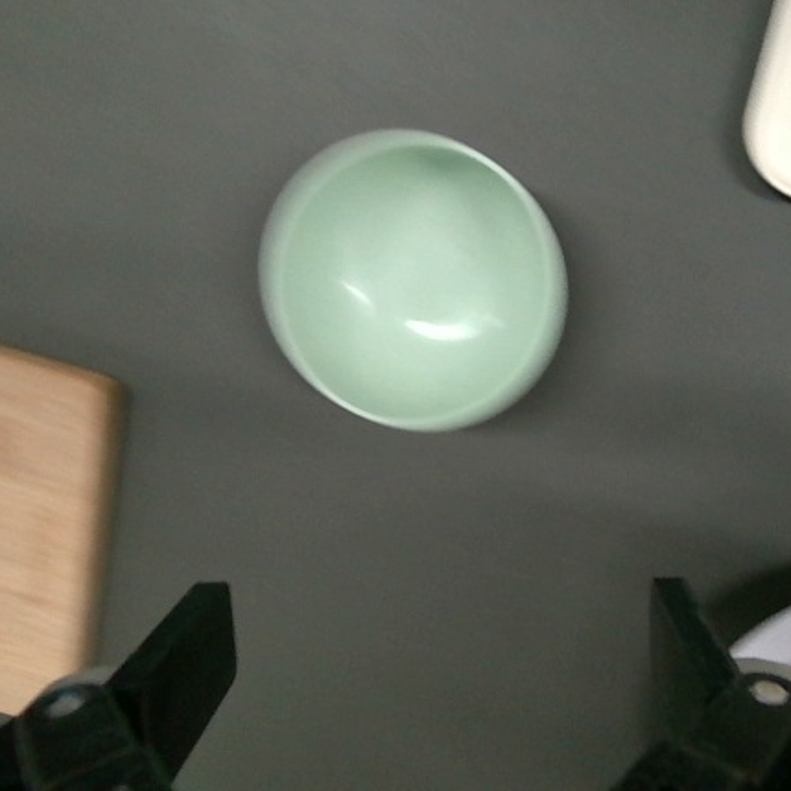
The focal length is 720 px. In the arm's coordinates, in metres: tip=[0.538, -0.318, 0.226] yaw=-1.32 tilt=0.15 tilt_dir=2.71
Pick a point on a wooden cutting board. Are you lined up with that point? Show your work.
Wooden cutting board: at (6, 436)
Spot straight below the gripper: (503, 410)
Offset right in the image ≈ -0.290 m
Offset up in the image ≈ -0.029 m
Image right, in the arm's axes = (cos(yaw), sin(yaw)) = (cos(-1.32), sin(-1.32)) = (0.248, -0.969)
Image up, in the arm's axes = (-sin(yaw), cos(yaw)) = (0.969, 0.248)
Move = offset right × image right + offset up × image up = -0.290 × (0.248, -0.969) + (-0.029) × (0.969, 0.248) = (-0.100, 0.274) m
New position = tip + move = (0.538, -0.318) + (-0.100, 0.274) = (0.438, -0.044) m
Distance to move = √((-0.100)² + 0.274²) = 0.292 m
Lined up (within 0.02 m)? 0.292 ≥ 0.02, so no
